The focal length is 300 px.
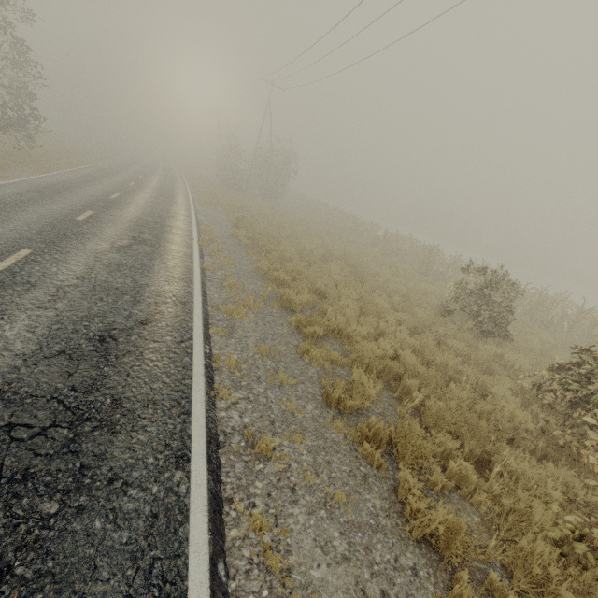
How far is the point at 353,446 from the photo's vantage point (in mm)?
4297

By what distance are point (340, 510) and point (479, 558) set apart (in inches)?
62.8

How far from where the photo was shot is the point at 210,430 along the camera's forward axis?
149 inches

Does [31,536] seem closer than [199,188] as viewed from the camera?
Yes

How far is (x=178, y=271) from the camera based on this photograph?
26.6 feet

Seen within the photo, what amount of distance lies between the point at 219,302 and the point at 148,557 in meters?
5.41

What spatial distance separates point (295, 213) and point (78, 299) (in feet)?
81.9

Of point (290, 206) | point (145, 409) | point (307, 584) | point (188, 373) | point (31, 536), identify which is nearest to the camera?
point (31, 536)

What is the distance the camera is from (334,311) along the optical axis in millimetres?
8578

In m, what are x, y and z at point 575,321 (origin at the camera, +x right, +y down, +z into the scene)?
(11.88, 0.99, 12.87)

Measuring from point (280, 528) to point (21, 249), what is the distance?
7.83m

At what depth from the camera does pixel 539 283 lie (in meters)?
32.2

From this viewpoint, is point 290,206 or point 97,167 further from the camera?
point 290,206

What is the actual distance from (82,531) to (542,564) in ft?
14.0

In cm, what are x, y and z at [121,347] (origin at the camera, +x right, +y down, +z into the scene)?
(-275, 74, 462)

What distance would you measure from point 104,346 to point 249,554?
347cm

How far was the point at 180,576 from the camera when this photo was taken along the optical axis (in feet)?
7.79

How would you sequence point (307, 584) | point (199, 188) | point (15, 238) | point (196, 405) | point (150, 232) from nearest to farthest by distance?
point (307, 584)
point (196, 405)
point (15, 238)
point (150, 232)
point (199, 188)

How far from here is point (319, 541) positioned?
3.03m

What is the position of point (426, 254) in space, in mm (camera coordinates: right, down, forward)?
(7465, -2598, 17500)

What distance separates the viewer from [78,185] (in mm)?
14727

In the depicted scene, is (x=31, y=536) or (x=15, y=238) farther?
(x=15, y=238)
